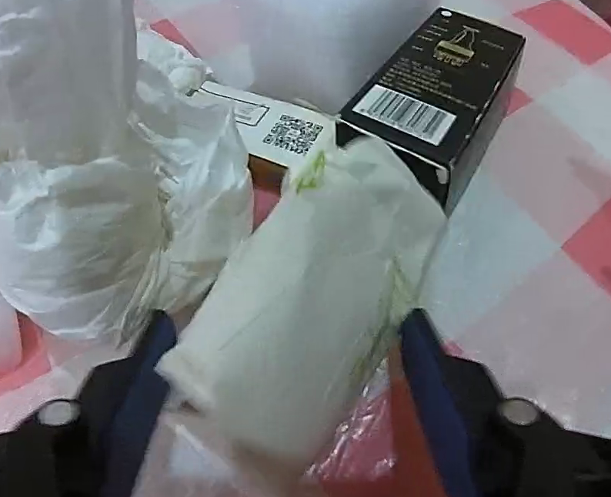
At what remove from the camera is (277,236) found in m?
0.101

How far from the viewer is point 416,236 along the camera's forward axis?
125mm

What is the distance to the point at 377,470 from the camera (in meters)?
0.118

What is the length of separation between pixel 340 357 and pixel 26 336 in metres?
0.110

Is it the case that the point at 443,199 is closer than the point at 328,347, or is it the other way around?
the point at 328,347

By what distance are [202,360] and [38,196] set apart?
0.141ft

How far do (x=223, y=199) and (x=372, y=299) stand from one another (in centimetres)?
4.7

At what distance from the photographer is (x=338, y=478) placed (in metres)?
0.118

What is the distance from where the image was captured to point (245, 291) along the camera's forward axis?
0.093 metres

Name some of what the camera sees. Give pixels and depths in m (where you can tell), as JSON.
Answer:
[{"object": "white soft tissue pack", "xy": [308, 299], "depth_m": 0.097}, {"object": "crumpled white plastic bag", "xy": [61, 129]}, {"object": "QR code", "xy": [285, 137], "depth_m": 0.162}, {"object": "black box", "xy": [435, 91], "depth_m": 0.138}]

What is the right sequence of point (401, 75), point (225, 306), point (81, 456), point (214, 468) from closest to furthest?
point (81, 456) < point (225, 306) < point (214, 468) < point (401, 75)

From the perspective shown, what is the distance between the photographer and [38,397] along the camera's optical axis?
0.425ft

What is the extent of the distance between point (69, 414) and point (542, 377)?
12.6 centimetres

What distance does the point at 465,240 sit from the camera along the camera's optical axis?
155mm

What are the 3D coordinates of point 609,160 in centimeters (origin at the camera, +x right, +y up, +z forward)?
(13.2, 3.5, 17.2)

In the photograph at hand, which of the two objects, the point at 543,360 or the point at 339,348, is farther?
the point at 543,360

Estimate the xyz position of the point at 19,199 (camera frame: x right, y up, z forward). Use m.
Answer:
(-0.053, 0.008, 0.076)

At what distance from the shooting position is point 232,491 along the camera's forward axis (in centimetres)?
11.6
